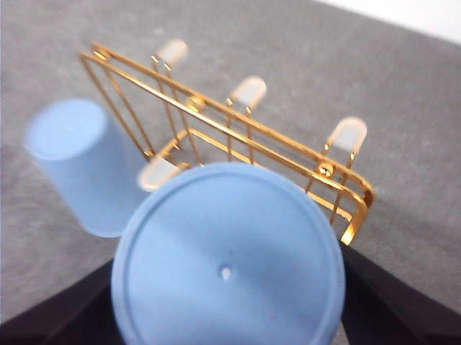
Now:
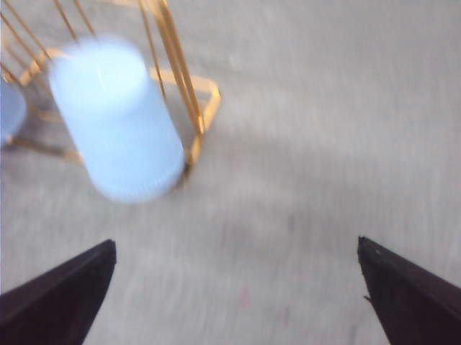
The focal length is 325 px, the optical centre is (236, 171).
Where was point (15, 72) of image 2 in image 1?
[155, 144]
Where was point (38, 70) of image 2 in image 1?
[175, 145]
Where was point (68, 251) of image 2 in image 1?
out of view
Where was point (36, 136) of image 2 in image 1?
hidden
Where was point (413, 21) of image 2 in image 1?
out of view
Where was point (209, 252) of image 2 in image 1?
out of view
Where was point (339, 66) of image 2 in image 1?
out of view
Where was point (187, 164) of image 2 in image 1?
hidden
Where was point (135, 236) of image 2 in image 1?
out of view
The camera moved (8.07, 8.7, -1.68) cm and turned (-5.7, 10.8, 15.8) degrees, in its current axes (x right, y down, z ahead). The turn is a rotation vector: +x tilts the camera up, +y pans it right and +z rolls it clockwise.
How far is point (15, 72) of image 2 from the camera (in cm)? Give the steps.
In image 1: (155, 144)
Lens distortion: small
Corrected for the turn = (155, 144) rotated by (5.7, -10.8, -15.8) degrees = (76, 142)
Disparity in y = 142 - 72 = 70 px
Pixels from centre = 142 - 171 = -29 px
Depth = (focal length * move down - pixels from centre * move ahead) / disparity = (325 * 8.7 - (-29) * (-1.68)) / 70 = (2827.5 - 48.72) / 70 = 2778.78 / 70 = 39.7 cm
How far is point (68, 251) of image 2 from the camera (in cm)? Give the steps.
In image 1: out of view, so can't triangulate
Estimated depth: about 30.1 cm
